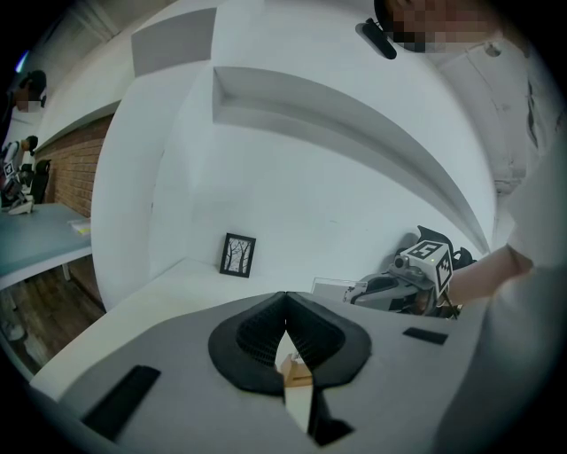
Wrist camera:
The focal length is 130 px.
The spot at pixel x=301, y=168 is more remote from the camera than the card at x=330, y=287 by 12.8 inches.
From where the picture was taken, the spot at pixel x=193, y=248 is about 18.4 inches away.
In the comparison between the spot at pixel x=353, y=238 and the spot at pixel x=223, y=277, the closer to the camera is the spot at pixel x=223, y=277.
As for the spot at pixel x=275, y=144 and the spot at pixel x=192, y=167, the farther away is the spot at pixel x=275, y=144.
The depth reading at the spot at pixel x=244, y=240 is 18.9 inches.
